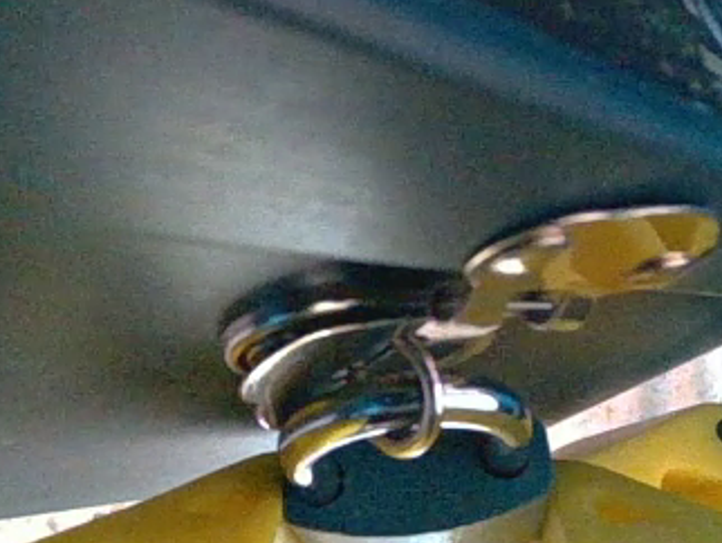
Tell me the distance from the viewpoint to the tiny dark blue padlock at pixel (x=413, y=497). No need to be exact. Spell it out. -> three inches
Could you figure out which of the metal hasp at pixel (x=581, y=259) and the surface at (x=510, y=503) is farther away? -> the surface at (x=510, y=503)
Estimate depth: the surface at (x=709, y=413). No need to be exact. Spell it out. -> five inches
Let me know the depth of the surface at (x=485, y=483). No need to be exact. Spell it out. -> three inches
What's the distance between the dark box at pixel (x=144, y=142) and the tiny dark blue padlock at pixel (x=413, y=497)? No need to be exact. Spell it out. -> two inches
